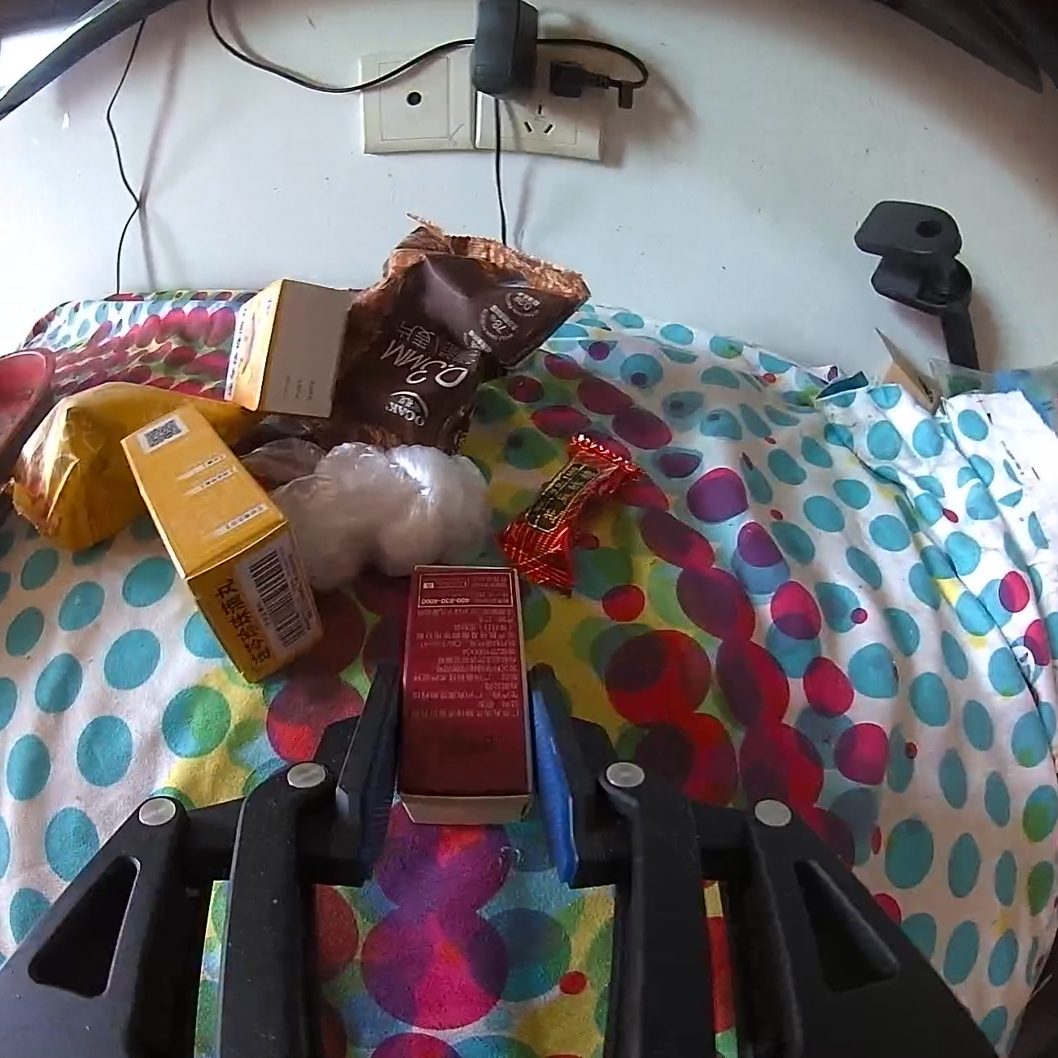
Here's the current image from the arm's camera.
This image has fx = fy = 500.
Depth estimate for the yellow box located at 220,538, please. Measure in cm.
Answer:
11.2 centimetres
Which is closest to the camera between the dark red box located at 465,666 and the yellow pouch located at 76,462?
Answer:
the dark red box
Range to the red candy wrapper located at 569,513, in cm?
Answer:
16.2 centimetres
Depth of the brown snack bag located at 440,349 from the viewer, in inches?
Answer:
7.6 inches
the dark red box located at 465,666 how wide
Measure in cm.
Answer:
2.8 centimetres
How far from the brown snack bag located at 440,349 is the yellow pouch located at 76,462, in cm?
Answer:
15.2 centimetres
